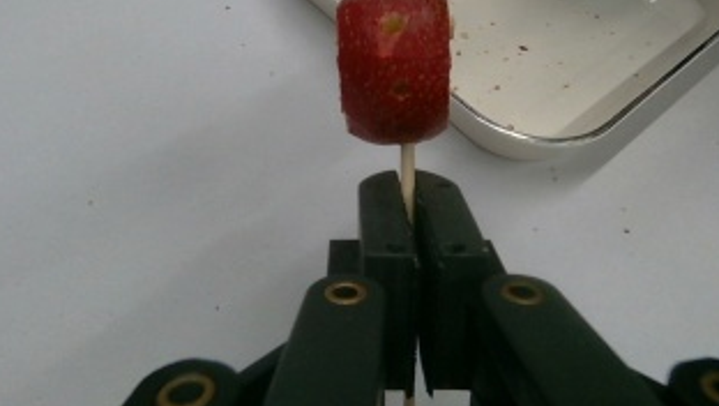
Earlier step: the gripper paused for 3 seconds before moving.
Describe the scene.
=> A black gripper holds a thin wooden stick with a red, seeded piece of fruit on it. Behind it, a white tray with a dark rim sits on a pale surface. Small dark specks are scattered over the tray and the surface.
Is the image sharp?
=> No, the image looks somewhat soft and low in resolution.
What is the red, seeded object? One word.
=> Strawberry
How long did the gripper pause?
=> The gripper paused for 3 seconds.
What distance separates the thin wooden skewer located at x=406, y=155 from the point at x=531, y=400 (meters)?
=> ~0.045 meters
